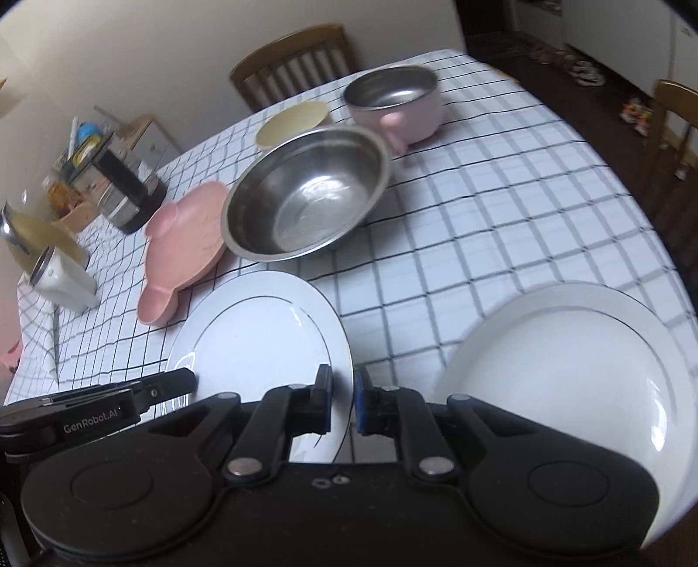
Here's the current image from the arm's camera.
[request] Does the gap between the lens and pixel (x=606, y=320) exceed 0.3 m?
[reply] No
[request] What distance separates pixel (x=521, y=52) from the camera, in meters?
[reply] ~1.702 m
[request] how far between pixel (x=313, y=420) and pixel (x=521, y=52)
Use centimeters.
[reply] ~290.3 cm
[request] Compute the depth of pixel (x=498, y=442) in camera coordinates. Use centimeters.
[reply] ~6.1 cm
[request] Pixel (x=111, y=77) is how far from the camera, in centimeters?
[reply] ~81.6 cm
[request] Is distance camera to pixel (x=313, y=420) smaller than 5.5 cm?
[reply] No
